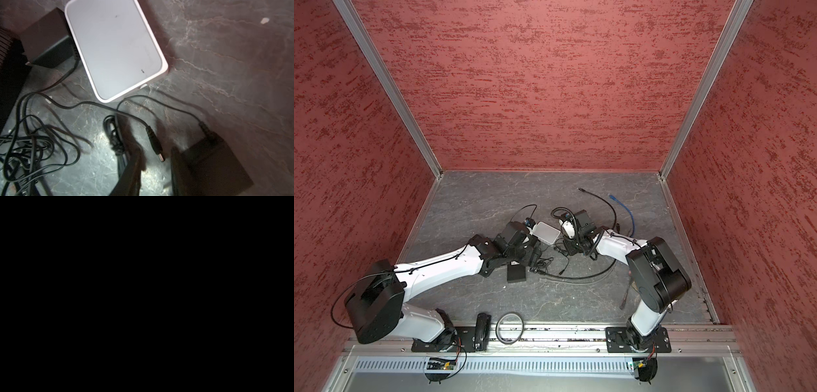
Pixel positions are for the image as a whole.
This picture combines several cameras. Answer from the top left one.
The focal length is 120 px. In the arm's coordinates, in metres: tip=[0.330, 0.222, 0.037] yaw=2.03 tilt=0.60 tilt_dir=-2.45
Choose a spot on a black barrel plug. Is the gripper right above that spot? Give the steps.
Black barrel plug: at (154, 143)
Going straight down, the gripper lands at: (156, 145)
Offset right in the picture: about -0.001 m
Offset up in the picture: about 0.002 m
Picture right, in the arm's axes = (cos(yaw), sin(yaw)) = (cos(2.03), sin(2.03)) = (-0.443, 0.896)
Picture up, in the arm's axes = (-sin(yaw), cos(yaw)) = (-0.896, -0.443)
Move = offset right * picture right + offset up * picture up = -0.001 * (-0.443, 0.896) + 0.002 * (-0.896, -0.443) = (-0.001, -0.002) m
Target = tip + move = (0.330, 0.222) + (-0.001, -0.002) = (0.329, 0.220) m
Distance to move = sqrt((-0.001)^2 + (-0.002)^2) = 0.002 m
Lined up (within 0.02 m)? 0.002 < 0.02, so yes
